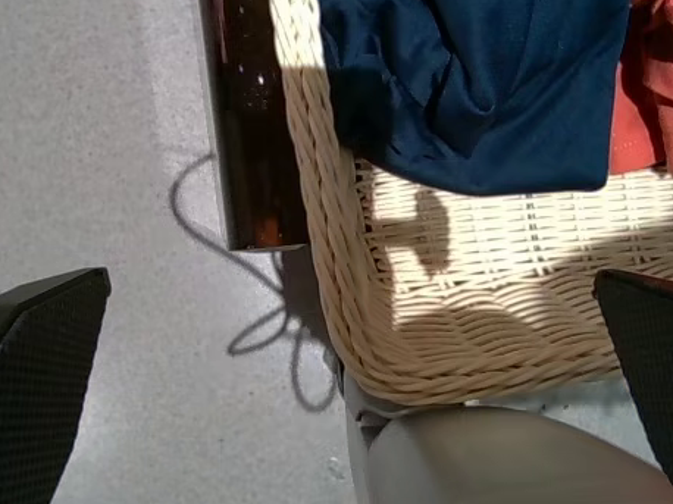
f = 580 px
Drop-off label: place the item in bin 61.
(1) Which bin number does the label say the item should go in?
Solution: The item should go in bin 61.
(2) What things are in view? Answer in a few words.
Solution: Wicker basket, blue and red cloth, dark brown bar, gripper fingers, rounded pale object
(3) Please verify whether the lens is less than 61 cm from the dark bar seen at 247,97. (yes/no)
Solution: yes
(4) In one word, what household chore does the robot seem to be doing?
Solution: Laundry
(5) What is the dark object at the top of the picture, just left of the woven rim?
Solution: It is a shiny dark brown bar with a straight end.
